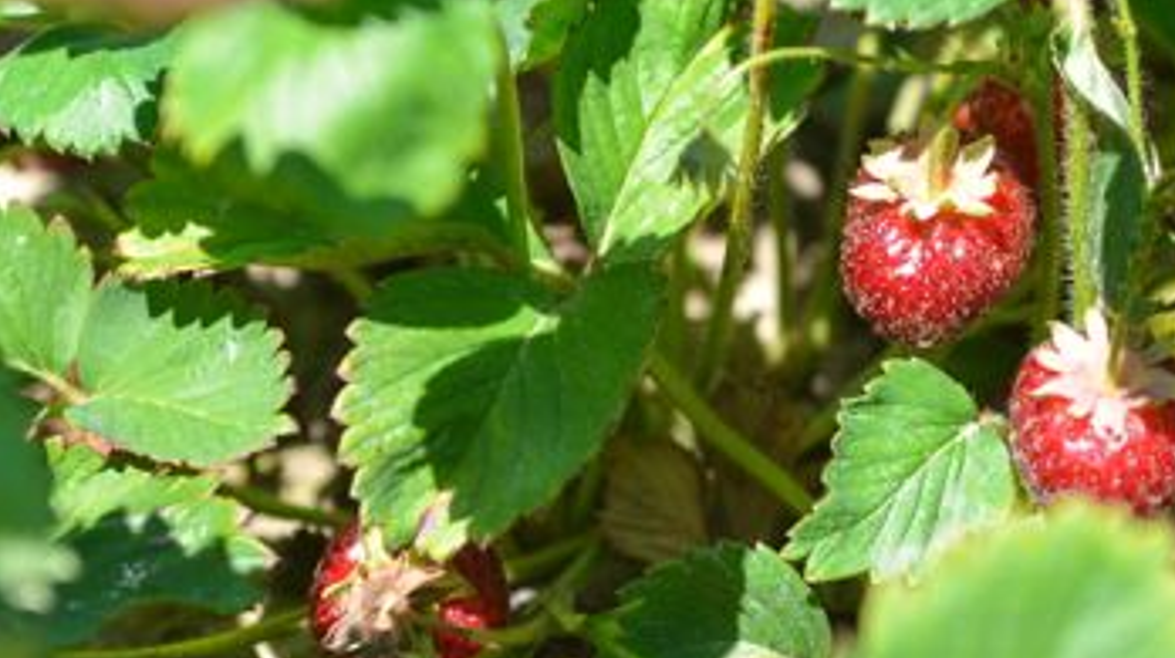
| camera-to-strawberry stem at [184, 646] distance (centimetres) | 55.2 |
| lens-to-ripe strawberry at [933, 237] distance (centimetres) | 54.7 |
| camera range to the leaf stem at [744, 163] (centimetres) | 56.1 |
| pixel [25, 281] observed depth (centimetres) | 54.2 |
